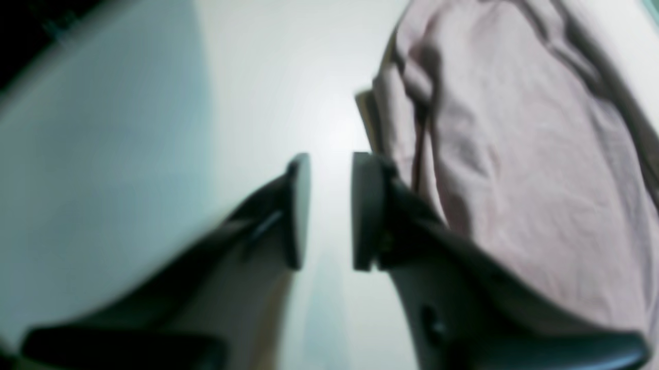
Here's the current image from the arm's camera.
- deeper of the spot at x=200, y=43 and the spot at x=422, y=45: The spot at x=422, y=45.
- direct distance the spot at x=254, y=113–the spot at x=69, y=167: 3.5 inches.
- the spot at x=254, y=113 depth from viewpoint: 6.3 inches.
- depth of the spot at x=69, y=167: 5.0 inches.
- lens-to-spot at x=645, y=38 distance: 12.8 inches.
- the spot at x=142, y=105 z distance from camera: 5.6 inches.
